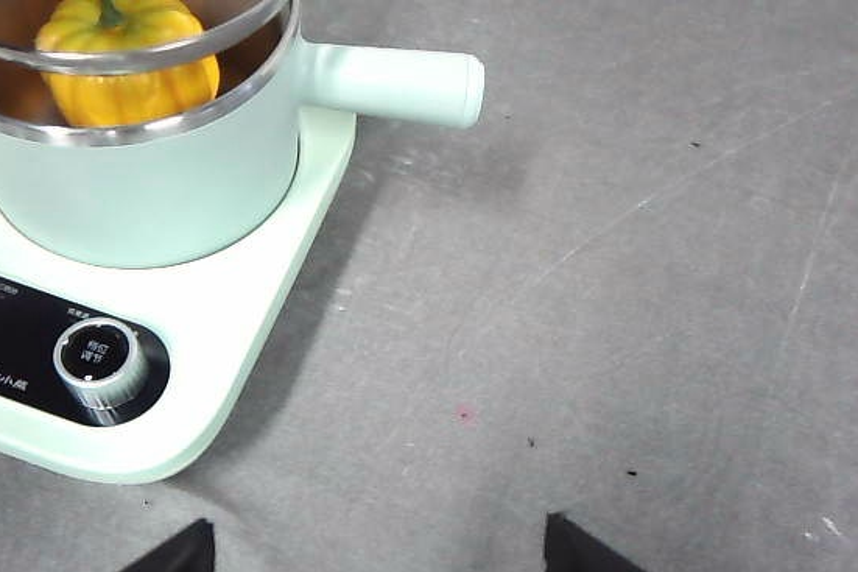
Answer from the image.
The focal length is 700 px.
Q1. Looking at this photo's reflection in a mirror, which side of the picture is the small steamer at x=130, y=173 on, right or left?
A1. Right

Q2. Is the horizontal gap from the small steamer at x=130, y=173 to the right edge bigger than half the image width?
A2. Yes

